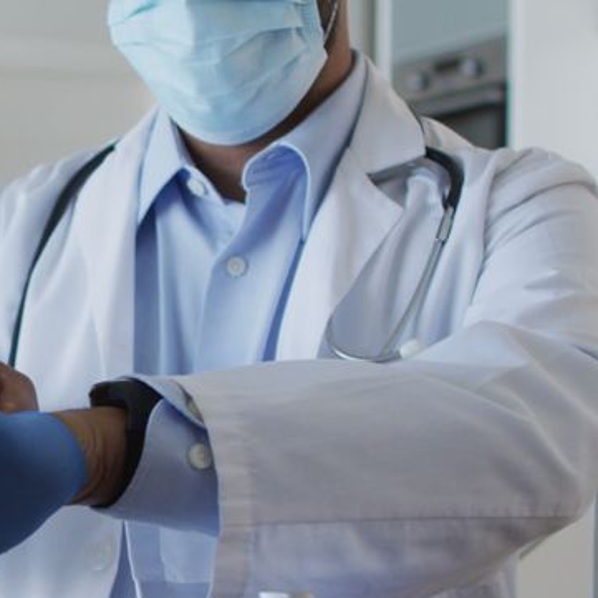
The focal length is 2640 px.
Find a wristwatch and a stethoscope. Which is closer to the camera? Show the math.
Wristwatch: pixel (135, 426), depth ~ 144.6 cm
Stethoscope: pixel (333, 342), depth ~ 169.3 cm
Depths: 144.6 < 169.3
Closer to the camera: wristwatch
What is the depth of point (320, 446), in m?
1.45
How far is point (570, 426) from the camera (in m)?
1.54
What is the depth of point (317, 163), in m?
1.78
